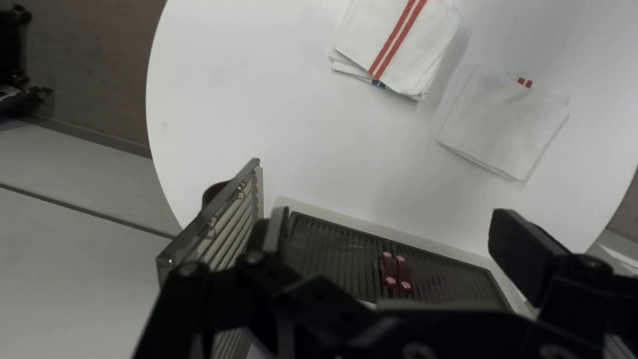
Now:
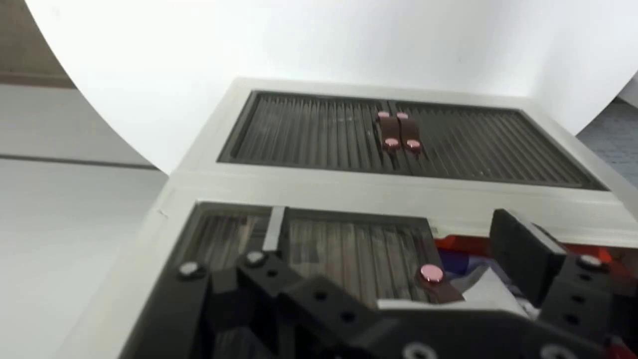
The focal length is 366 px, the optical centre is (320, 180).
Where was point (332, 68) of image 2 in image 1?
[354, 205]
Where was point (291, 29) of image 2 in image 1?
[330, 174]
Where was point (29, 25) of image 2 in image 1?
[102, 93]
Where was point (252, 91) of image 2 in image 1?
[293, 212]
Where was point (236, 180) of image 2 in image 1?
hidden
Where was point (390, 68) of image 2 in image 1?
[396, 215]
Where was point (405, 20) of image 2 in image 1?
[413, 186]
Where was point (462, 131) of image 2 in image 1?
[442, 279]
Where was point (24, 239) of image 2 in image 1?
[60, 282]
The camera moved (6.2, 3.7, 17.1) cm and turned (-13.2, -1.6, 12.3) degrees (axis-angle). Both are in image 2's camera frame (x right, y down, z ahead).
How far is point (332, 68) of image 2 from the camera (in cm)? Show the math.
Same point in image 1: (354, 205)
Lens distortion: small
With the camera's turn undone = (354, 205) rotated by (13.2, 1.6, -12.3) degrees = (360, 112)
Parallax in y = 112 − 68 = 44 px
Pixels from centre = 112 − 180 = -68 px
Depth = (focal length × move down − pixels from centre × move ahead) ÷ parallax = (366 × 3.7 − (-68) × 17.1) ÷ 44 = (1354.2 − (-1162.8)) ÷ 44 = 2517 ÷ 44 = 57.2 cm
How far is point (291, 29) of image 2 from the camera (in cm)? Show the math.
Same point in image 1: (330, 174)
Lens distortion: small
With the camera's turn undone = (330, 174) rotated by (13.2, 1.6, -12.3) degrees = (330, 85)
Parallax in y = 85 − 29 = 56 px
Pixels from centre = 85 − 180 = -95 px
Depth = (focal length × move down − pixels from centre × move ahead) ÷ parallax = (366 × 3.7 − (-95) × 17.1) ÷ 56 = (1354.2 − (-1624.5)) ÷ 56 = 2978.7 ÷ 56 = 53.2 cm
